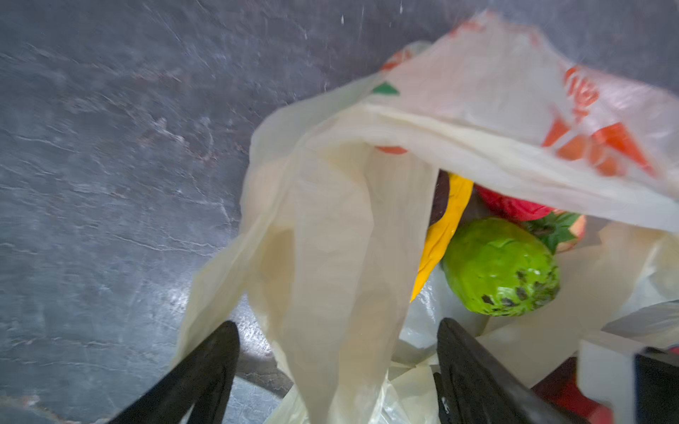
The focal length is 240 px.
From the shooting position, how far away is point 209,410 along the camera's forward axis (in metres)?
0.078

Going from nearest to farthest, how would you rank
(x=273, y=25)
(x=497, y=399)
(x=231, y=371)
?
(x=497, y=399)
(x=231, y=371)
(x=273, y=25)

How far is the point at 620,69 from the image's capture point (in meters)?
0.277

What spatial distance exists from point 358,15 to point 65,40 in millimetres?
186

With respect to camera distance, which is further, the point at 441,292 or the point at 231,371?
the point at 441,292

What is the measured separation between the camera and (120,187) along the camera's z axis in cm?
14.5

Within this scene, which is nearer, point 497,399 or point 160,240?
point 497,399

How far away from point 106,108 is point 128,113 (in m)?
0.011

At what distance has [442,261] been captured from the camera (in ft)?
0.667

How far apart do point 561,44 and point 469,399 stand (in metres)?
0.337

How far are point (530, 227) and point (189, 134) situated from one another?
0.254 meters

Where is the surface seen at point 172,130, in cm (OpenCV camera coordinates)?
(-10.6, -4.3, 15.1)

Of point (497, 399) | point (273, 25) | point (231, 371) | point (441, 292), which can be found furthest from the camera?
point (441, 292)

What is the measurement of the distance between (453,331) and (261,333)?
0.449 ft

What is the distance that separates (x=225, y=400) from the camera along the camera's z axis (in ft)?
0.289

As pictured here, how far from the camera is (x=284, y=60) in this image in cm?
17.0

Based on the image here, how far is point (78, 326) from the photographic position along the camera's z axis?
0.140 meters

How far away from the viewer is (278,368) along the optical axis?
174mm

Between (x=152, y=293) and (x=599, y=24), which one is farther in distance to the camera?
(x=599, y=24)

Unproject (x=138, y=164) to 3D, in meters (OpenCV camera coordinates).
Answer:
(-0.124, -0.023, 0.147)

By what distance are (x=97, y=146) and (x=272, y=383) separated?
0.184 meters

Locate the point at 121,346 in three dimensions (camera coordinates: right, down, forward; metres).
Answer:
(-0.134, 0.083, 0.147)

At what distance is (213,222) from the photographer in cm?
15.9
